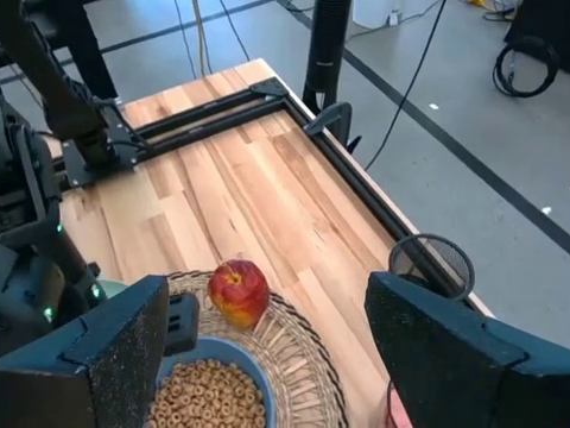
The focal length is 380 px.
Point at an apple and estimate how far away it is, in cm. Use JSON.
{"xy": [236, 285], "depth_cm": 45.4}
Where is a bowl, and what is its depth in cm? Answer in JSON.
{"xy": [216, 348], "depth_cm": 43.4}
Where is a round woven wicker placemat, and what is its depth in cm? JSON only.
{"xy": [284, 345], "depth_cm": 48.9}
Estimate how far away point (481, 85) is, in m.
2.053
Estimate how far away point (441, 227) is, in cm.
154.9
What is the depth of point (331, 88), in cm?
172.6
